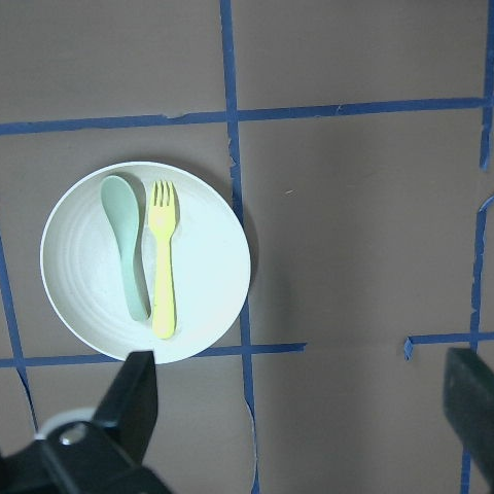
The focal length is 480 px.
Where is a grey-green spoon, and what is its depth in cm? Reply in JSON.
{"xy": [117, 196], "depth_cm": 45.1}
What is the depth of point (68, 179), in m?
0.463
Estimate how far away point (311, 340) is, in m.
0.504
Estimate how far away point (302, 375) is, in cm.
51.3
